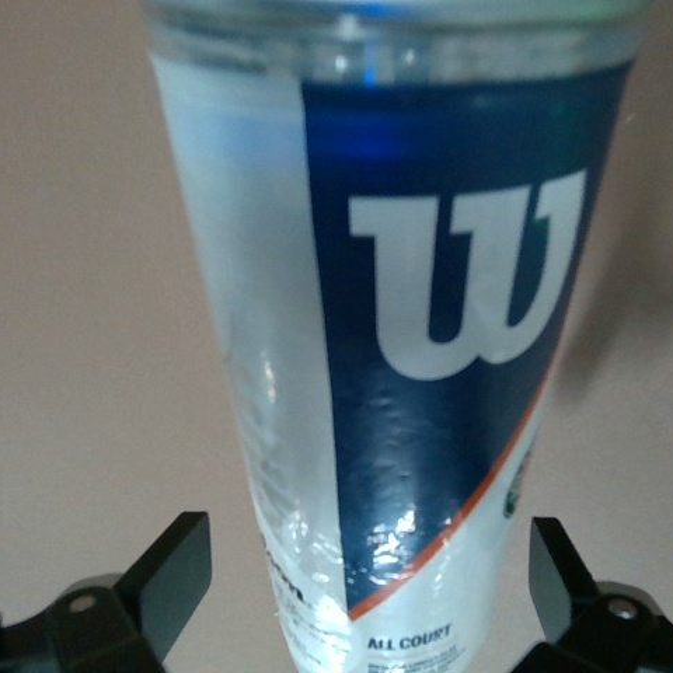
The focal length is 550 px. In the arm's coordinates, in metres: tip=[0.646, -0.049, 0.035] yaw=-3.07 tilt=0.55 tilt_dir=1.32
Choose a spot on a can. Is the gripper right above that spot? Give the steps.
Can: at (429, 321)
Going straight down, the gripper lands at: (371, 547)
Offset right in the picture ≈ 0.020 m
Offset up in the picture ≈ 0.100 m
Picture right, in the arm's axes = (cos(yaw), sin(yaw)) = (cos(-3.07), sin(-3.07)) = (-0.997, -0.072)
Picture up, in the arm's axes = (-sin(yaw), cos(yaw)) = (0.072, -0.997)
Move = offset right × picture right + offset up × picture up = 0.020 × (-0.997, -0.072) + 0.100 × (0.072, -0.997) = (-0.013, -0.101) m
Target = tip + move = (0.646, -0.049) + (-0.013, -0.101) = (0.633, -0.150) m
Distance to move = √((-0.013)² + (-0.101)²) = 0.102 m
Lined up (within 0.02 m)? 0.102 ≥ 0.02, so no
